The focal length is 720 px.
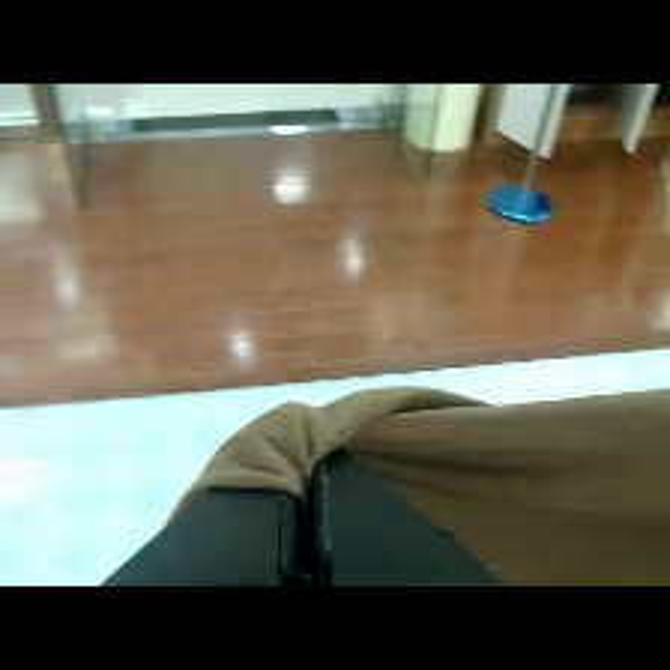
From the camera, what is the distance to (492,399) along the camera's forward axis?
973 millimetres

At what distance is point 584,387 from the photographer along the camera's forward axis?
99.3cm

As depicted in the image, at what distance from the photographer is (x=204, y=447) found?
2.933 ft

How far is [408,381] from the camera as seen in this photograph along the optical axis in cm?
99.0
